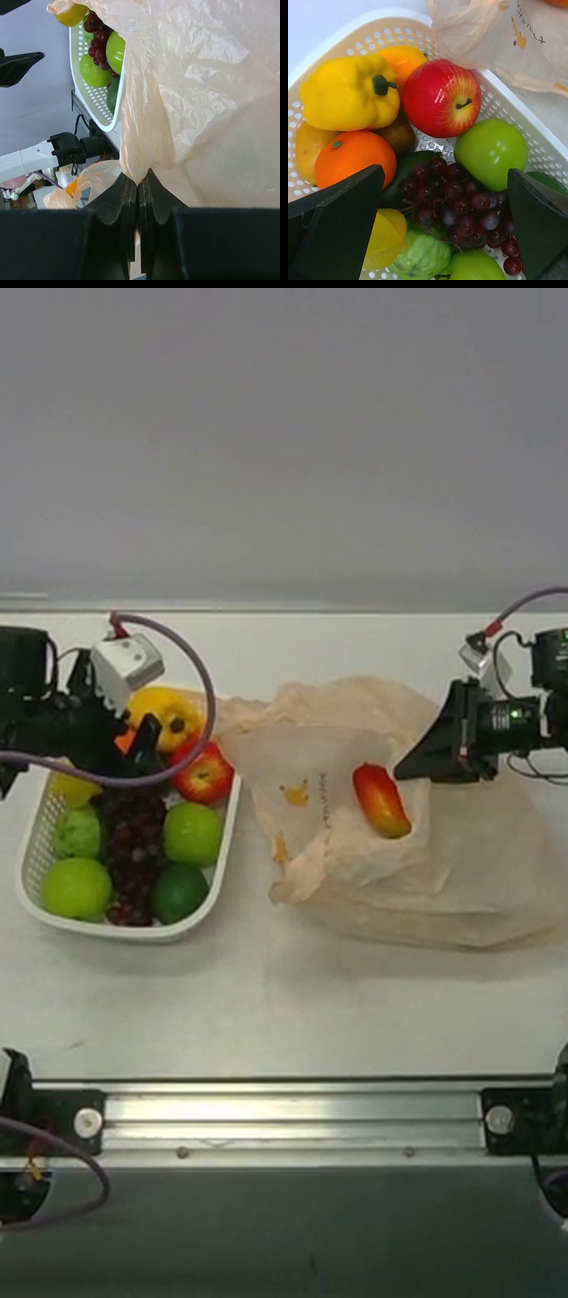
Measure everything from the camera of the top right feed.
The bumpy green fruit seen at (420, 255) is positioned to the gripper's left.
Measured left/right from the fingertips, the red apple seen at (441, 97) sits 0.006 metres to the left.
The purple grapes seen at (454, 192) lies ahead of the gripper tips, along the gripper axis, by 0.040 metres.
Only counting the approach direction, the red apple seen at (441, 97) is forward of the fingertip plane by 0.093 metres.
The green apple seen at (491, 151) lies to the gripper's right.
